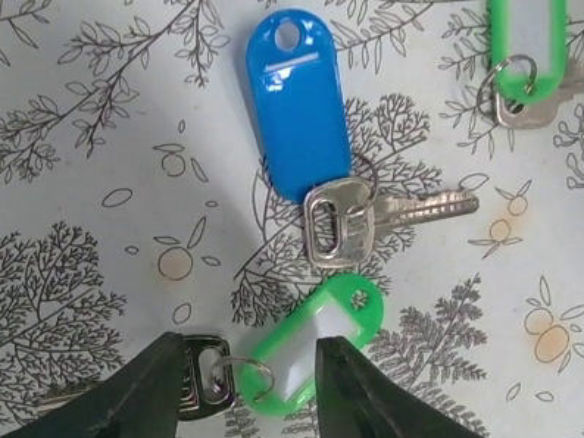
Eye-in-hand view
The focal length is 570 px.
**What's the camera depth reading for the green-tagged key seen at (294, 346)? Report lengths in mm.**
About 157 mm.

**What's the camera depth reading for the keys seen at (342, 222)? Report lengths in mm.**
About 157 mm.

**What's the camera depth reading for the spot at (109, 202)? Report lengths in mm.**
About 143 mm.

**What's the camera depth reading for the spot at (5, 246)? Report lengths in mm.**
About 138 mm.

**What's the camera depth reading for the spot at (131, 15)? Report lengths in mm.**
About 140 mm.

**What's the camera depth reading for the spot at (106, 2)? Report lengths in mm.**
About 138 mm.

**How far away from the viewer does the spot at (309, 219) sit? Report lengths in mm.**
About 153 mm.

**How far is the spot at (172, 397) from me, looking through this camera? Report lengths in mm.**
About 126 mm.

